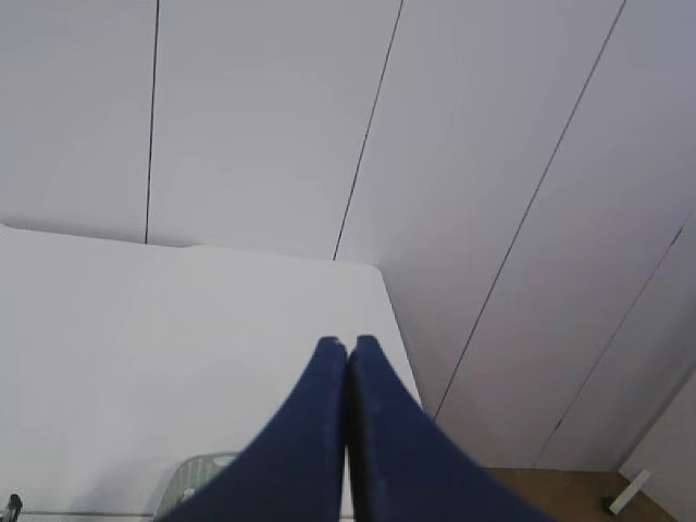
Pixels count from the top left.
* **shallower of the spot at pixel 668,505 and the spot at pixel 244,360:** The spot at pixel 244,360
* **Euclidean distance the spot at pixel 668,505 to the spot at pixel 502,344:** 0.773 metres
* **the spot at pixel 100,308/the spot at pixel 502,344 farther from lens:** The spot at pixel 502,344
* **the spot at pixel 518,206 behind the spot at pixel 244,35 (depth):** 0.258 metres
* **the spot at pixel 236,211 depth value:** 1.096 metres
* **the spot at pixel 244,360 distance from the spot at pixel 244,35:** 0.547 metres
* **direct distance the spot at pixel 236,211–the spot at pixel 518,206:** 0.605 metres
